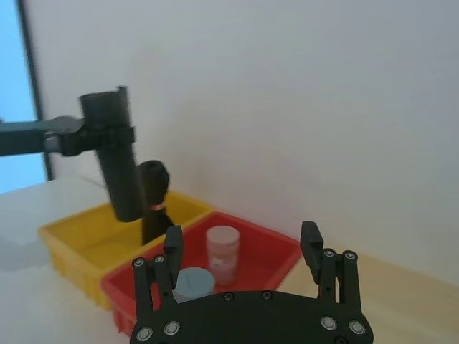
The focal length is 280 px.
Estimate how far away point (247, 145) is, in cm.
47.0
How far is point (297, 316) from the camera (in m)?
0.105
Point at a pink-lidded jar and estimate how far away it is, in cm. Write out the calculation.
Pixel: (222, 238)
Opposite edges: (223, 226), (223, 285)
Apparent span = 285 - 226 = 59 px
Real span ≈ 8.9 cm
Distance = focal length * real span / apparent span = 280 * 8.9 / 59 = 42.2 cm
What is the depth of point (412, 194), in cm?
35.6
